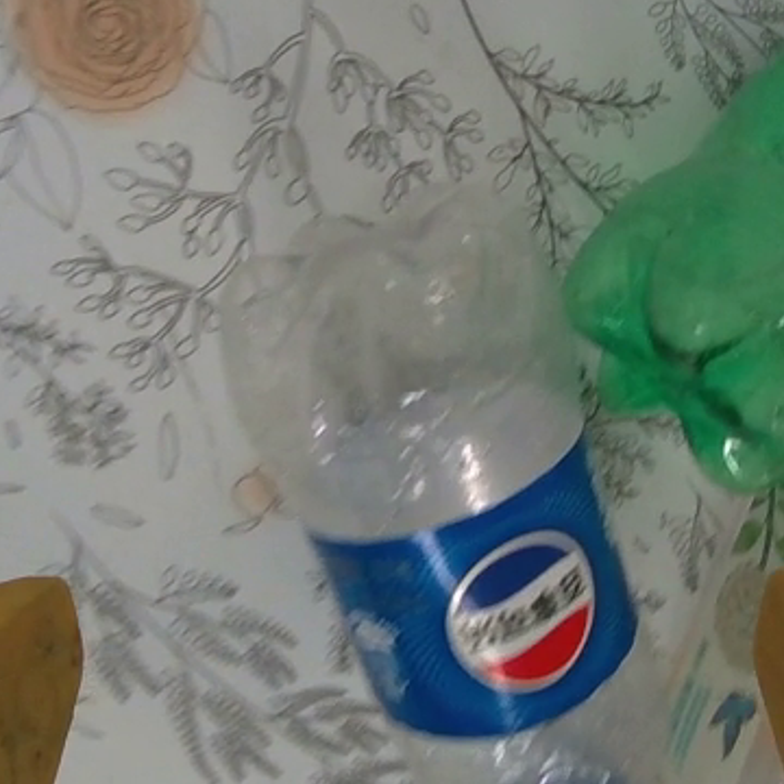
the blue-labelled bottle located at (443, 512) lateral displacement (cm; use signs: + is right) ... 0.4
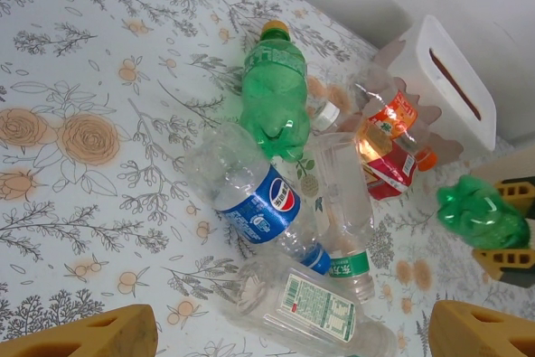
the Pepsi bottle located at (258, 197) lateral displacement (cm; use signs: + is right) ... -2.4
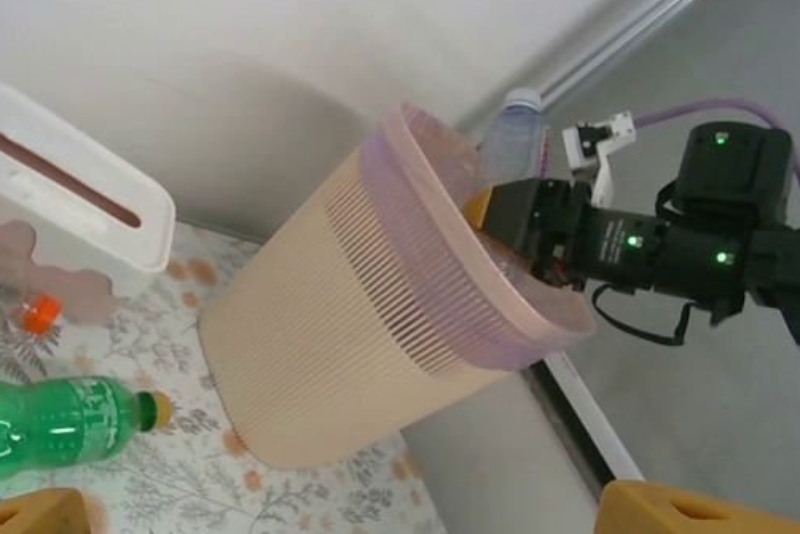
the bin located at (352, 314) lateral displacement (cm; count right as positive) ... 1.3
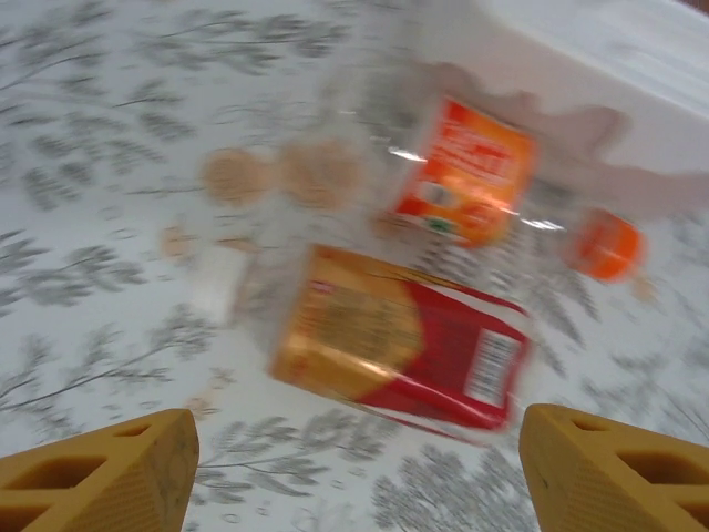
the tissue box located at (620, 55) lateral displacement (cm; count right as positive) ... 9.5
